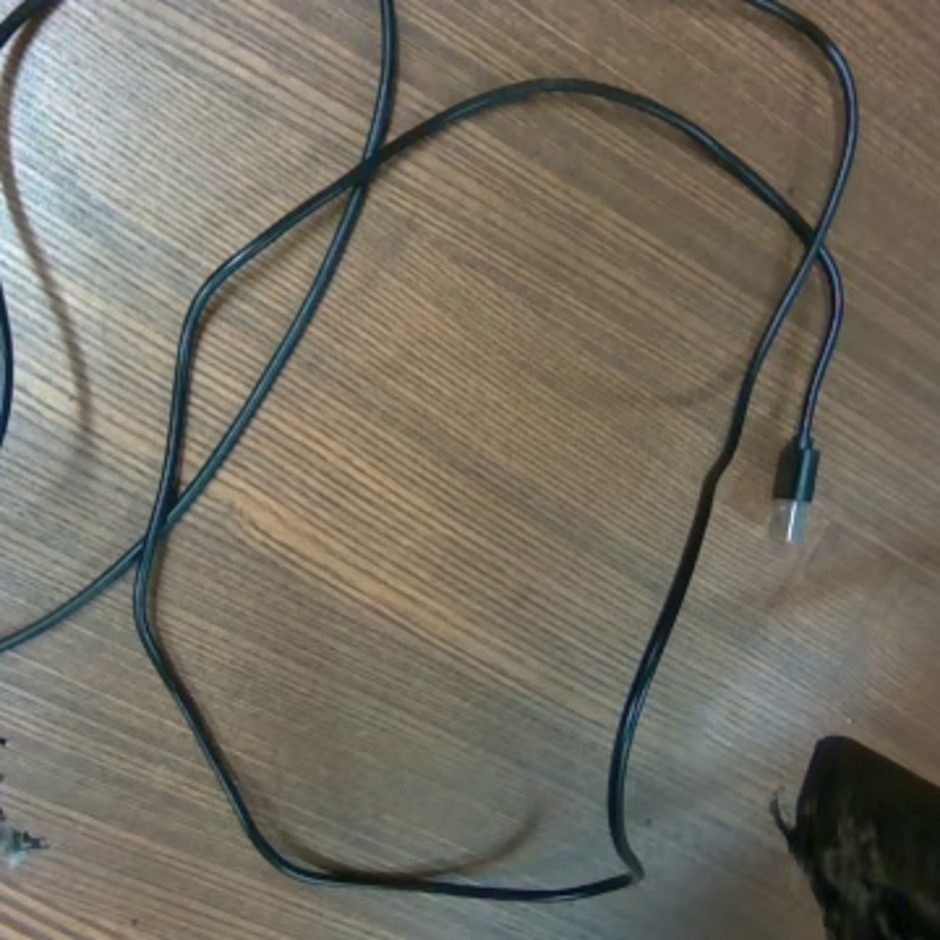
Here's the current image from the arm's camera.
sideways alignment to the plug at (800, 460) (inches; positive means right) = 5
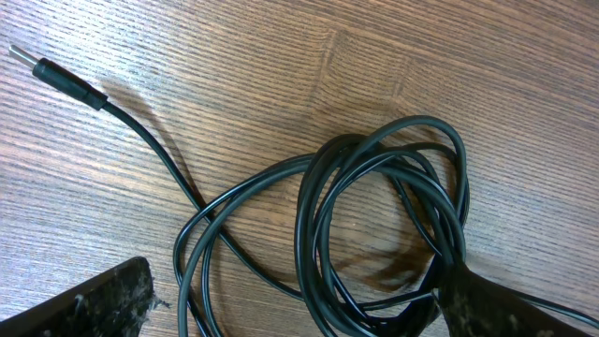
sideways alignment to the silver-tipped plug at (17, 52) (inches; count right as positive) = -4
